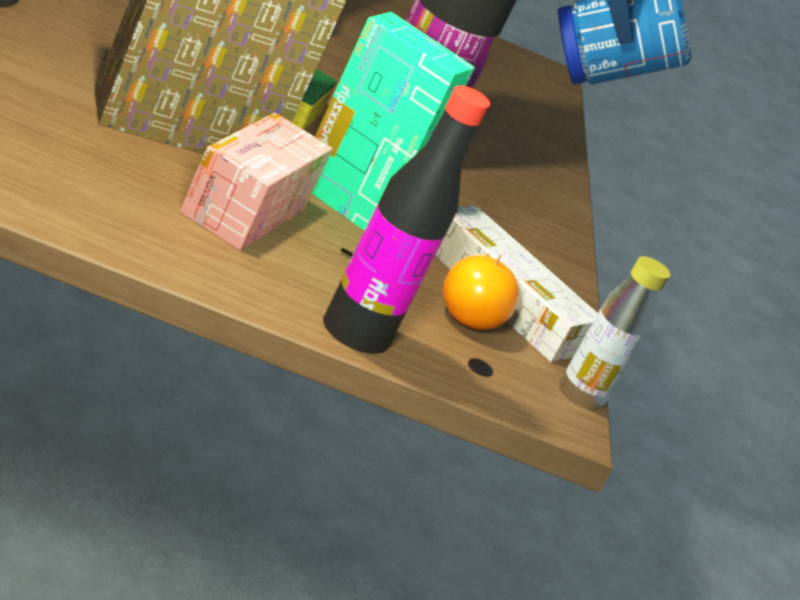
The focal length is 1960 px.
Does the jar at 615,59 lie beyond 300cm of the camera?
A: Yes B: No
B
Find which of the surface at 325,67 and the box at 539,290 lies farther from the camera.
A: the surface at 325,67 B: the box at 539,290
A
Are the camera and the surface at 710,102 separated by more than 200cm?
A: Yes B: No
A
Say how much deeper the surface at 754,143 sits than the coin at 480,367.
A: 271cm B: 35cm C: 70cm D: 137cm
A
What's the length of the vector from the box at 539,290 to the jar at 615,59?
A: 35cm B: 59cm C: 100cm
A
